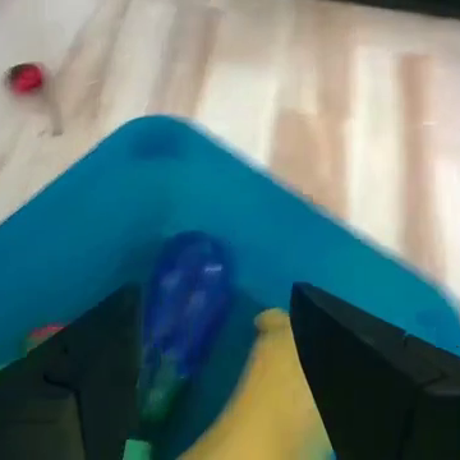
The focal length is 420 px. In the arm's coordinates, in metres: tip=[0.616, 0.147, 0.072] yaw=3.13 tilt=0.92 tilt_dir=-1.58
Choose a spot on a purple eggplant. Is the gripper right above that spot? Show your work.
Purple eggplant: at (184, 300)
Going straight down, the gripper lands at: (216, 360)
Offset right in the image ≈ -0.012 m
Offset up in the image ≈ 0.013 m
Image right, in the arm's axes = (cos(yaw), sin(yaw)) = (cos(3.13), sin(3.13)) = (-1.000, 0.012)
Image up, in the arm's axes = (-sin(yaw), cos(yaw)) = (-0.012, -1.000)
Move = offset right · image right + offset up · image up = -0.012 · (-1.000, 0.012) + 0.013 · (-0.012, -1.000) = (0.012, -0.013) m
New position = tip + move = (0.616, 0.147) + (0.012, -0.013) = (0.628, 0.134) m
Length of the move = √(0.012² + (-0.013)²) = 0.018 m
Lined up (within 0.02 m)? 0.018 < 0.02, so yes
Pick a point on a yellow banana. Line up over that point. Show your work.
Yellow banana: at (274, 382)
Going straight down, the gripper lands at: (216, 360)
Offset right in the image ≈ 0.017 m
Offset up in the image ≈ -0.013 m
Image right, in the arm's axes = (cos(yaw), sin(yaw)) = (cos(3.13), sin(3.13)) = (-1.000, 0.012)
Image up, in the arm's axes = (-sin(yaw), cos(yaw)) = (-0.012, -1.000)
Move = offset right · image right + offset up · image up = 0.017 · (-1.000, 0.012) + (-0.013) · (-0.012, -1.000) = (-0.017, 0.013) m
New position = tip + move = (0.616, 0.147) + (-0.017, 0.013) = (0.599, 0.160) m
Length of the move = √((-0.017)² + 0.013²) = 0.021 m
Lined up before moving (within 0.02 m)? 0.021 ≥ 0.02, so no
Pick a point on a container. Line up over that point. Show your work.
Container: at (294, 243)
Going straight down, the gripper lands at: (216, 360)
Offset right in the image ≈ 0.025 m
Offset up in the image ≈ 0.027 m
Image right, in the arm's axes = (cos(yaw), sin(yaw)) = (cos(3.13), sin(3.13)) = (-1.000, 0.012)
Image up, in the arm's axes = (-sin(yaw), cos(yaw)) = (-0.012, -1.000)
Move = offset right · image right + offset up · image up = 0.025 · (-1.000, 0.012) + 0.027 · (-0.012, -1.000) = (-0.025, -0.027) m
New position = tip + move = (0.616, 0.147) + (-0.025, -0.027) = (0.591, 0.120) m
Length of the move = √((-0.025)² + (-0.027)²) = 0.037 m
Lined up before moving (within 0.02 m)? 0.037 ≥ 0.02, so no
